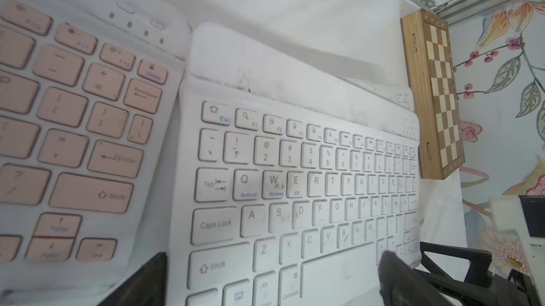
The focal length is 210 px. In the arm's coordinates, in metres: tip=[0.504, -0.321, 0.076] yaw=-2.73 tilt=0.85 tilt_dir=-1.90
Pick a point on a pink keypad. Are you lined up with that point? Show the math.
Pink keypad: pixel (56, 123)
Spot straight below the gripper: (249, 249)
Offset right in the image ≈ -0.083 m
Offset up in the image ≈ 0.059 m
Image right, in the arm's axes = (cos(yaw), sin(yaw)) = (cos(-2.73), sin(-2.73)) = (-0.916, -0.400)
Image up, in the arm's axes = (-sin(yaw), cos(yaw)) = (0.400, -0.916)
Move = offset right × image right + offset up × image up = -0.083 × (-0.916, -0.400) + 0.059 × (0.400, -0.916) = (0.100, -0.021) m
Goal = tip + move = (0.504, -0.321) + (0.100, -0.021) = (0.604, -0.342) m
Distance to move = √(0.100² + (-0.021)²) = 0.102 m
Lined up (within 0.02 m)? 0.102 ≥ 0.02, so no
